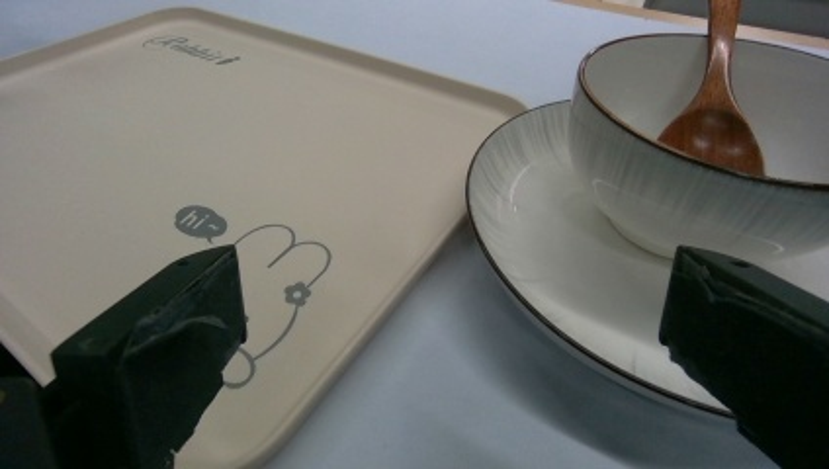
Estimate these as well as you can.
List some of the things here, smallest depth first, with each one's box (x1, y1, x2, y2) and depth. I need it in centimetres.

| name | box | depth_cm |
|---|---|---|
| white bowl | [569, 35, 829, 262] | 14.2 |
| white plate | [467, 102, 829, 414] | 17.7 |
| brown wooden spoon | [659, 0, 764, 176] | 17.9 |
| beige tray | [0, 10, 522, 469] | 23.9 |

